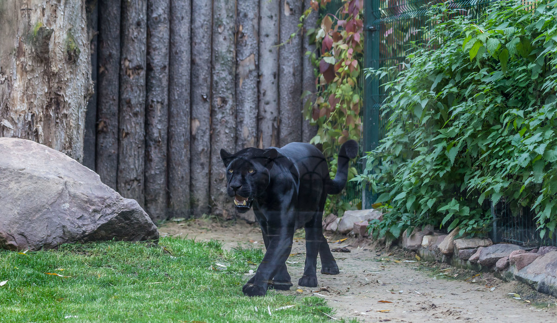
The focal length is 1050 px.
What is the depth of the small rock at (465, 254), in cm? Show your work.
Edges: (455, 252), (476, 251)
Physical size ≈ 19.7 cm
Size in the image = √((476 - 455)² + (252 - 251)²) = 21 px
Depth = focal length · physical size / size in the image = 1050 · 19.7 / 21 = 985.0 cm
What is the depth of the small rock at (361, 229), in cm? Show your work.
Edges: (362, 221), (362, 237)
Physical size ≈ 20.8 cm
Size in the image = 237 - 221 = 16 px
Depth = focal length · physical size / size in the image = 1050 · 20.8 / 16 = 1365.0 cm
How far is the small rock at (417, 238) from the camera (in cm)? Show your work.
Edges: (401, 239), (433, 231)
Physical size ≈ 37.0 cm
Size in the image = √((433 - 401)² + (239 - 231)²) = 33 px
Depth = focal length · physical size / size in the image = 1050 · 37.0 / 33 = 1177.3 cm
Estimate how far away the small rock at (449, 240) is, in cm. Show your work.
Edges: (459, 228), (440, 251)
Physical size ≈ 30.4 cm
Size in the image = √((459 - 440)² + (251 - 228)²) = 30 px
Depth = focal length · physical size / size in the image = 1050 · 30.4 / 30 = 1064.0 cm
